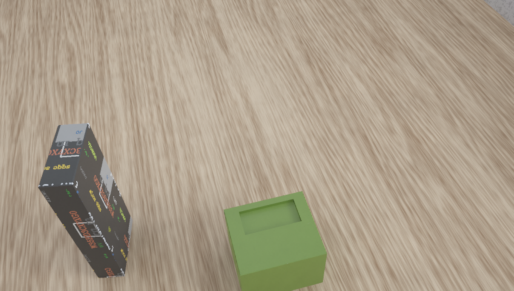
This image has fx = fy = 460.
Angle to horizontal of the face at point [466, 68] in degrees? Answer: 0
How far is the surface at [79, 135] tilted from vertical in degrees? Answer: 90
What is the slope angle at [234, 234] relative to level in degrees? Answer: 0
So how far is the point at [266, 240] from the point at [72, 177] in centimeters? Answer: 17
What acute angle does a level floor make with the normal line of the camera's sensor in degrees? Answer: 49
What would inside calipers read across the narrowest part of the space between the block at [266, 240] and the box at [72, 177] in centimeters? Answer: 10
